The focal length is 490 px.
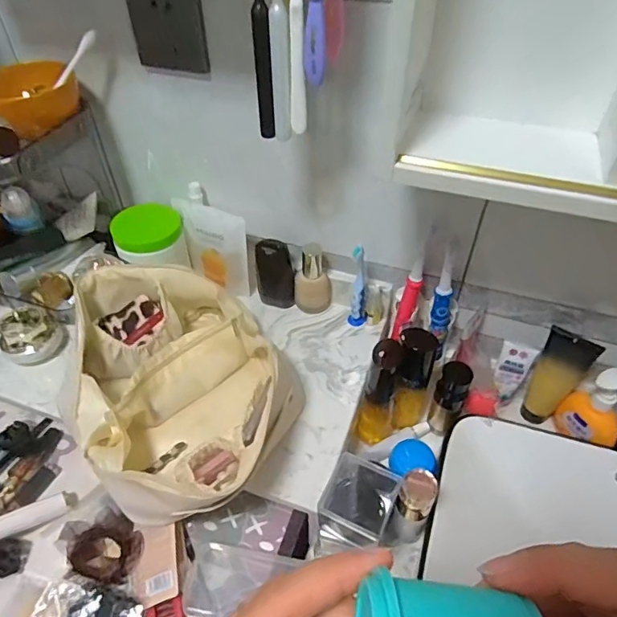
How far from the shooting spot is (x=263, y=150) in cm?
58.0

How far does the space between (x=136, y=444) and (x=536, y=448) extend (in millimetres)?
485

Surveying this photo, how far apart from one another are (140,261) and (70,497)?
29.8cm

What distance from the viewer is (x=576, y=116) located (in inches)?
17.51

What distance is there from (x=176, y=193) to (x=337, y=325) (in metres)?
0.281

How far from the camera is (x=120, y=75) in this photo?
575 millimetres

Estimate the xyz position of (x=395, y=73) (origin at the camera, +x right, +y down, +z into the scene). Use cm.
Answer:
(8.3, -22.5, 46.8)

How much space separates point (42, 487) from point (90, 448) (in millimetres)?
91

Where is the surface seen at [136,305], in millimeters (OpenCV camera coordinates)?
(-216, -4, 615)

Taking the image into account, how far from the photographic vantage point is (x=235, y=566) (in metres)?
0.494

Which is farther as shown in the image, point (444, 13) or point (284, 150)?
point (284, 150)

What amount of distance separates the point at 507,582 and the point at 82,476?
21.55 inches

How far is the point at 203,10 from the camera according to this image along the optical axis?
497mm

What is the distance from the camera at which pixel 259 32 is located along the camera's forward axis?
40.7cm

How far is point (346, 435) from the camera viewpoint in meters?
0.567

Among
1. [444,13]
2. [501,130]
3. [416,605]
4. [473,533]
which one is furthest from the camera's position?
[473,533]

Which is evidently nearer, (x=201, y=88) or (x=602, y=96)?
(x=602, y=96)

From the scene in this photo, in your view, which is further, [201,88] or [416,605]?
[201,88]

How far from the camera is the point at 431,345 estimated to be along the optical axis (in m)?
0.574

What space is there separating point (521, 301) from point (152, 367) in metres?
0.461

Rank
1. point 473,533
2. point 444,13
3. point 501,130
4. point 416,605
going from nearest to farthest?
point 416,605, point 444,13, point 501,130, point 473,533

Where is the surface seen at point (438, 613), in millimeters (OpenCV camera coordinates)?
(38, 90, 145)

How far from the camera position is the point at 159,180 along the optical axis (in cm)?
65.8
